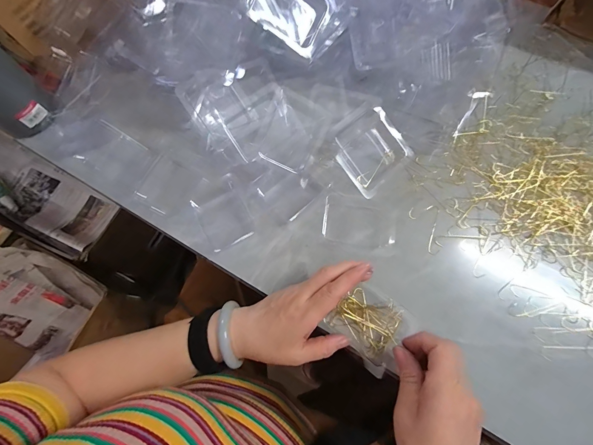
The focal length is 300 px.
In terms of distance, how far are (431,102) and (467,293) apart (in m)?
0.261

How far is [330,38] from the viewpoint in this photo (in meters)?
0.409

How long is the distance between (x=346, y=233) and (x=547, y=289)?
0.784 feet

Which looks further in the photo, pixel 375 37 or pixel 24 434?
pixel 375 37

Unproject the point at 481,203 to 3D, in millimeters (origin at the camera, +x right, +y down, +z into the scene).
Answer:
(233, -24, 383)

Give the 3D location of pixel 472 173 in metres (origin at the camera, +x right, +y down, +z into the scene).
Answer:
(0.230, -0.063, 0.395)

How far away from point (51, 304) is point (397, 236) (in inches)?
39.59

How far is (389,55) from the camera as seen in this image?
0.422m

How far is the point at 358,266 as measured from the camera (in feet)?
0.967

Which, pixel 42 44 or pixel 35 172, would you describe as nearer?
pixel 42 44

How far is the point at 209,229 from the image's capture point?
0.383 meters

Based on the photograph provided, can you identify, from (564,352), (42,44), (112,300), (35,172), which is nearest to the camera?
(564,352)

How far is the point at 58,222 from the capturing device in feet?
2.595

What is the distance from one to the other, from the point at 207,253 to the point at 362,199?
0.204 metres

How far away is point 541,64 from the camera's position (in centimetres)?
45.2

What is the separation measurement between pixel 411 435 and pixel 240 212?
11.15 inches

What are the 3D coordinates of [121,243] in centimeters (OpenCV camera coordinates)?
(-48.1, 5.9, 83.5)

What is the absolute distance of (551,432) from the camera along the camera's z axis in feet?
1.026

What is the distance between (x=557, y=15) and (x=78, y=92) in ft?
2.359

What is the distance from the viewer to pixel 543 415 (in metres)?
0.318

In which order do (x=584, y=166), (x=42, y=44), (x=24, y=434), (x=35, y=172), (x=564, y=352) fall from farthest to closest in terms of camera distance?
(x=35, y=172) → (x=42, y=44) → (x=584, y=166) → (x=564, y=352) → (x=24, y=434)

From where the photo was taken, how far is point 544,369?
33.0cm

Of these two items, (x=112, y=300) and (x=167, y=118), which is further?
(x=112, y=300)
